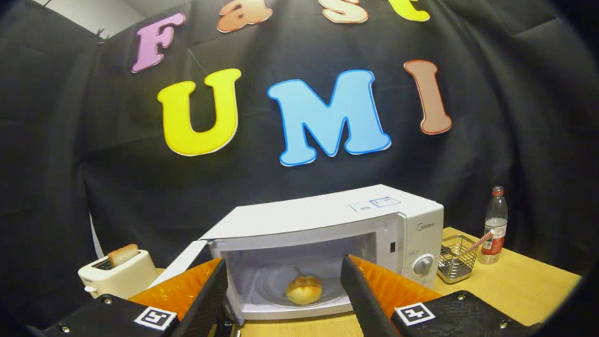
### At which pixel can you see a white microwave, and how far away, in centimeters?
(334, 221), 33 centimeters

### Could you tell me how far apart pixel (276, 180) and the cream toaster at (116, 274) really are? Measure in centimeters. Roughly is fine.
Roughly 52 centimeters.

### Identify whichever of the round golden bun and pixel (113, 186) lies farther from the camera.
That's pixel (113, 186).

